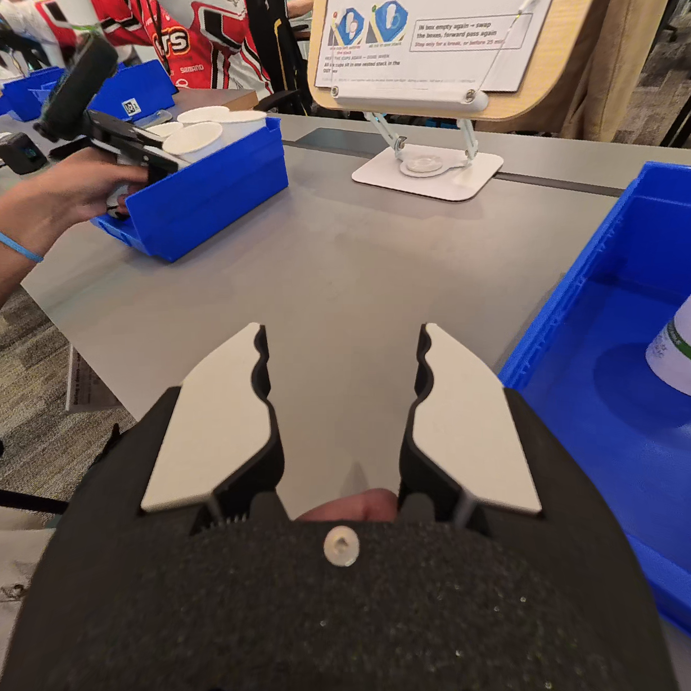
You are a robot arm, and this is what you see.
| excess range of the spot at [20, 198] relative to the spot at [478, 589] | 0.303 meters |
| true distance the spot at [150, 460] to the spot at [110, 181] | 0.475 meters |
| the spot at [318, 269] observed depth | 0.384 meters |
